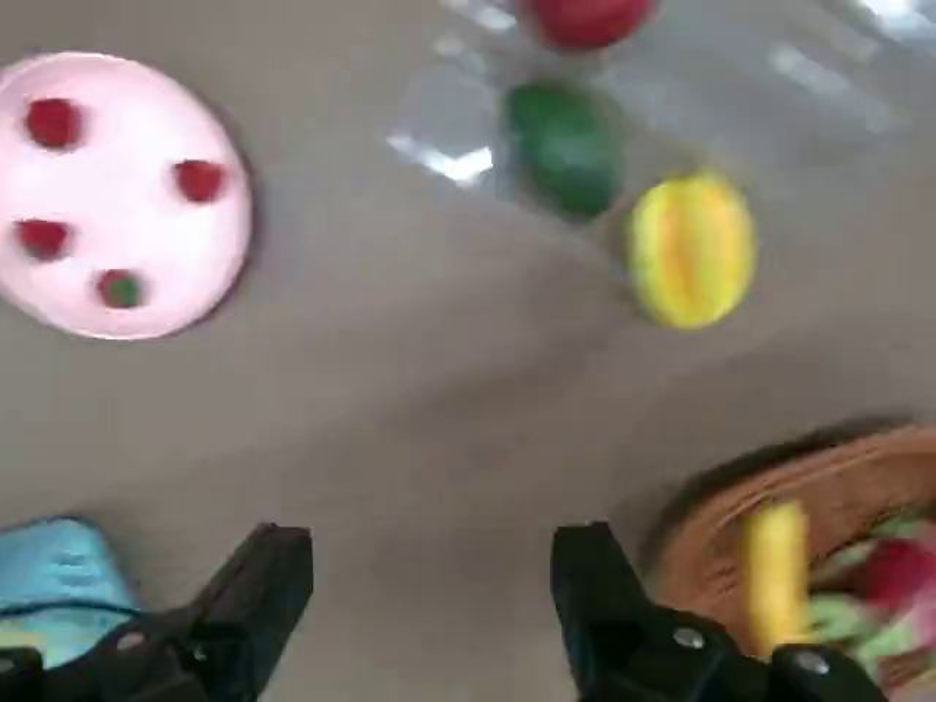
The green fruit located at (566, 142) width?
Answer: ~6.6 centimeters
